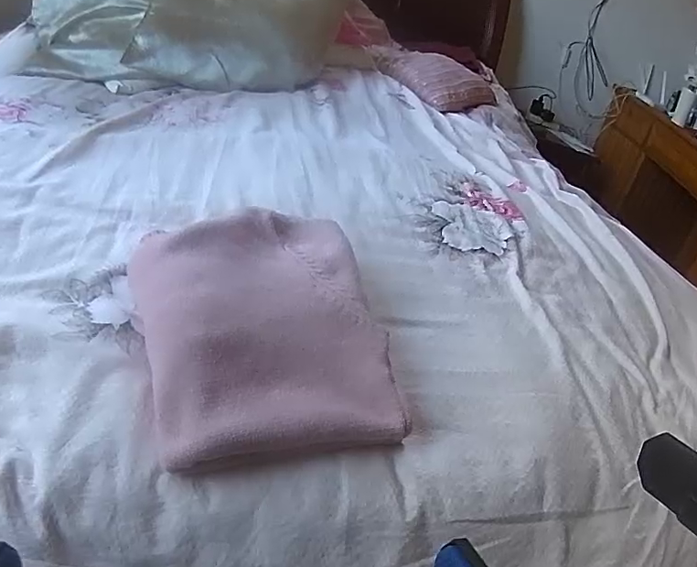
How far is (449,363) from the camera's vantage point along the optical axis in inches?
22.17

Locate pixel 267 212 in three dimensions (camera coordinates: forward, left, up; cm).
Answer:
(58.4, 8.3, 7.4)

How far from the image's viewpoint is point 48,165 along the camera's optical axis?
2.247 ft

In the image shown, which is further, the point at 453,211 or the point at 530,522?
the point at 453,211

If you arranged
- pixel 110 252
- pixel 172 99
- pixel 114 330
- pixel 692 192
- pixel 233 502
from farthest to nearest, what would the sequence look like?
1. pixel 692 192
2. pixel 172 99
3. pixel 110 252
4. pixel 114 330
5. pixel 233 502

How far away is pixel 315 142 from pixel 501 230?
0.334 metres

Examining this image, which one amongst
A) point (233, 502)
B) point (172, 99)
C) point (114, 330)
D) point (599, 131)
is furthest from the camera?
point (599, 131)

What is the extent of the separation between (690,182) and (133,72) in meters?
2.069

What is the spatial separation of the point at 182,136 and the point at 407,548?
703 millimetres

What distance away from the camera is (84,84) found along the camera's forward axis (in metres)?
1.022

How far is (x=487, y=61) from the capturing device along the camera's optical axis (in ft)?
6.951

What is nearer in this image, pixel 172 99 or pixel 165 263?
pixel 165 263

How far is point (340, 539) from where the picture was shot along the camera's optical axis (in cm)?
40.5

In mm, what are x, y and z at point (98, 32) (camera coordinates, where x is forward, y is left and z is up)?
(1070, 509, 580)

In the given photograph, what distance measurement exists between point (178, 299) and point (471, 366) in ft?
0.984

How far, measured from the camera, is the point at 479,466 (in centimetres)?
47.6

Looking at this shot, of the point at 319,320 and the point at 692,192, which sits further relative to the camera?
the point at 692,192

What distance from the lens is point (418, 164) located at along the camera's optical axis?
962 mm

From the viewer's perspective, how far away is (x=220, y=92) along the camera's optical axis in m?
1.084

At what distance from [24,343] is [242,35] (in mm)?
909

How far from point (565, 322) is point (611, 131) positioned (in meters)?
2.126

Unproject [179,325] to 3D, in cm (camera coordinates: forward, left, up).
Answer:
(44.0, 13.6, -3.3)

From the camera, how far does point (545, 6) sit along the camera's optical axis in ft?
7.078
